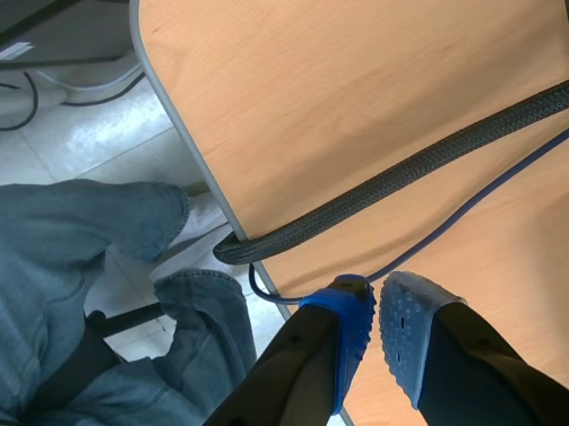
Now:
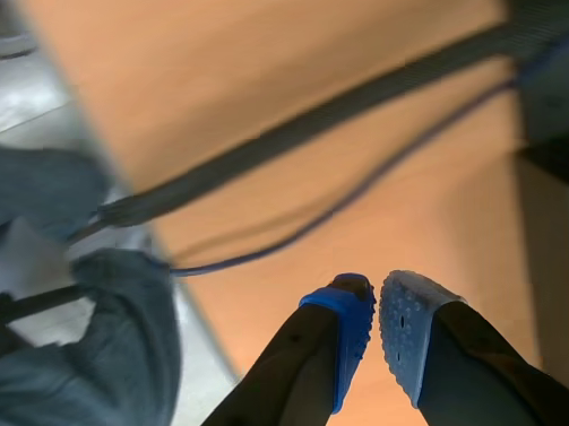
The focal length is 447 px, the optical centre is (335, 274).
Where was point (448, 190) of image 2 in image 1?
[527, 220]
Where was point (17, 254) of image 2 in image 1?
[106, 276]
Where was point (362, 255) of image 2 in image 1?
[448, 281]
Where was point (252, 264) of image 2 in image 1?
hidden
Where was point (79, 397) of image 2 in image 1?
[172, 407]
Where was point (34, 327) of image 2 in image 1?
[122, 341]
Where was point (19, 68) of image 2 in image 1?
[108, 111]
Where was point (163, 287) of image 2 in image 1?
[239, 302]
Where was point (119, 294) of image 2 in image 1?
[199, 311]
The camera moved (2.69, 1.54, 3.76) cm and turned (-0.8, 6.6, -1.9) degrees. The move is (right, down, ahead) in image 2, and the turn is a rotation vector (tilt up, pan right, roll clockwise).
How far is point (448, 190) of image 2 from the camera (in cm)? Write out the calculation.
Same point in image 1: (527, 220)
Lens distortion: small
Without the rotation = (527, 220) rotated by (0.8, -6.6, 1.9) degrees = (471, 221)
Parallax in y = 221 - 190 = 31 px
Pixels from centre = 221 - 274 = -53 px
Depth = (focal length * move down - pixels from centre * move ahead) / parallax = (447 * 1.54 - (-53) * 3.76) / 31 = (688.38 - (-199.28)) / 31 = 887.66 / 31 = 28.6 cm
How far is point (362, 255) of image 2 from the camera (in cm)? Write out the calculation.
Same point in image 1: (448, 281)
Lens distortion: small
Without the rotation = (448, 281) rotated by (0.8, -6.6, 1.9) degrees = (394, 277)
Parallax in x = 394 - 362 = 32 px
Pixels from centre = 394 - 335 = 59 px
Depth = (focal length * move right - pixels from centre * move ahead) / parallax = (447 * 2.69 - 59 * 3.76) / 32 = (1202.43 - 221.84) / 32 = 980.59 / 32 = 30.6 cm
